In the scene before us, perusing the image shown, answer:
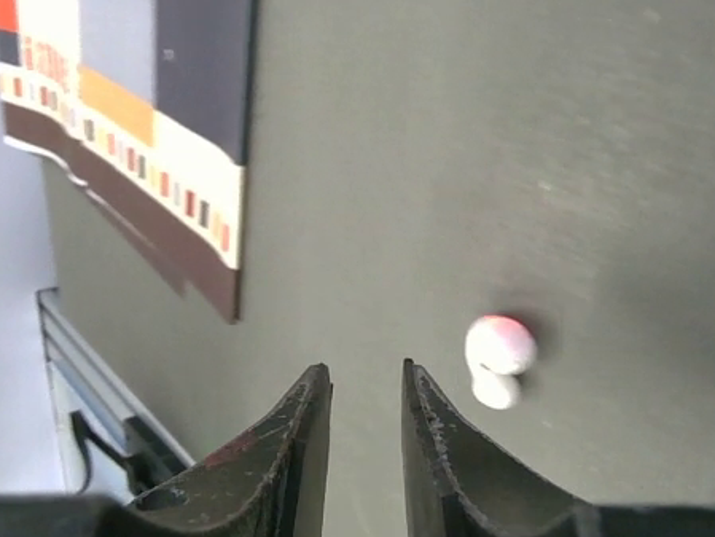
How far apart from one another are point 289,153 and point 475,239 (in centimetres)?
9.7

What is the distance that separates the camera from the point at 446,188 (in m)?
0.20

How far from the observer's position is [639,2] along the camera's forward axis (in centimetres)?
14.0

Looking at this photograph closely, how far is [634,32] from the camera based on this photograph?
5.60 inches

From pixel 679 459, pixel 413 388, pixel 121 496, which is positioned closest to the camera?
pixel 413 388

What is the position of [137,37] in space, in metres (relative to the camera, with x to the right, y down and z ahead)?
(-0.113, -0.119, 0.329)

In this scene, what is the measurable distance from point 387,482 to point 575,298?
0.12 metres

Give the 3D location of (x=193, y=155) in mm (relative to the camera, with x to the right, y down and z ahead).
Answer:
(-80, -55, 310)

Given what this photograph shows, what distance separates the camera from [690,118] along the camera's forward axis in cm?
13.7

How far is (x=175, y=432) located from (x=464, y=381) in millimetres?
270

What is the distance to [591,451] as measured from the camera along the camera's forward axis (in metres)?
0.17

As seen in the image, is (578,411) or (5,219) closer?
(578,411)

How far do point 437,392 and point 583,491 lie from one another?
0.09 metres

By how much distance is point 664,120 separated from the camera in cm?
14.1

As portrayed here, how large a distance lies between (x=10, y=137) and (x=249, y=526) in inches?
20.37

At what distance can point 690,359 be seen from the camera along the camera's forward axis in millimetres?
147

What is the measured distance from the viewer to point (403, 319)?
0.22 m

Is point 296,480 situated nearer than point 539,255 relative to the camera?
Yes

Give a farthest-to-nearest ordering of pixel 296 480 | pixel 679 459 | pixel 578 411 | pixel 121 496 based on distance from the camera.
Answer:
1. pixel 121 496
2. pixel 578 411
3. pixel 679 459
4. pixel 296 480

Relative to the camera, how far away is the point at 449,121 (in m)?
0.19

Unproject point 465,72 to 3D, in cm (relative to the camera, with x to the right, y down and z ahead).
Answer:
(3.1, -5.6, 18.1)

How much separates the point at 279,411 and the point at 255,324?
0.20 metres

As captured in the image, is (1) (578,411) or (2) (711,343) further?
(1) (578,411)
